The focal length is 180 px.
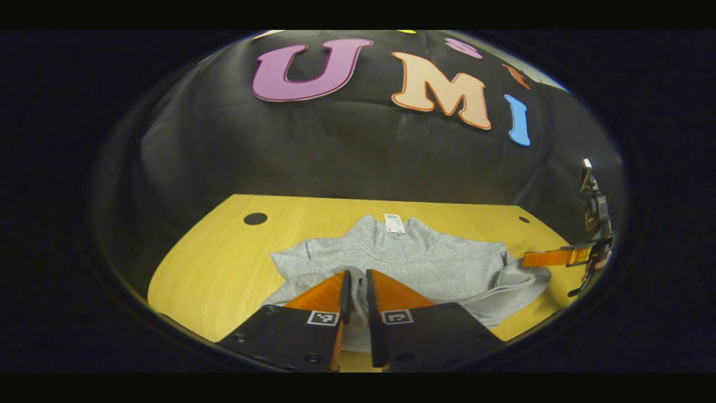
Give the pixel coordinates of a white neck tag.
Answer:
[394, 223]

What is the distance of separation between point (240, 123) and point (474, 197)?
82.5cm

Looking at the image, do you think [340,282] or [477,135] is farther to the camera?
[477,135]

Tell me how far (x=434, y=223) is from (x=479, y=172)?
0.268m

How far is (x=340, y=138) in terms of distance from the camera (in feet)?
1.525

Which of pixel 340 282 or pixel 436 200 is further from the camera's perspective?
pixel 436 200

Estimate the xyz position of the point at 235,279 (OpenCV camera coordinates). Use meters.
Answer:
(-0.194, 0.131, 0.213)

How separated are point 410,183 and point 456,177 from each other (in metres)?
0.159

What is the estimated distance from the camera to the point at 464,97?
0.378 m

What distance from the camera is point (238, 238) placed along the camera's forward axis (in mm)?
312

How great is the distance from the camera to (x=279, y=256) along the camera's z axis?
25.4 cm

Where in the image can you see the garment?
[436, 263]

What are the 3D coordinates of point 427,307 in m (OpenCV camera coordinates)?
(0.034, 0.057, 0.071)

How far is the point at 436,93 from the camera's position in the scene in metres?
0.388

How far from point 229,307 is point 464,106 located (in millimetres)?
752

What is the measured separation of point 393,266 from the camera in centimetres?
26.7

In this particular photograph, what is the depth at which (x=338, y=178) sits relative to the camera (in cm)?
53.2

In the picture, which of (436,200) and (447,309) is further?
(436,200)

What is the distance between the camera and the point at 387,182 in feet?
1.788
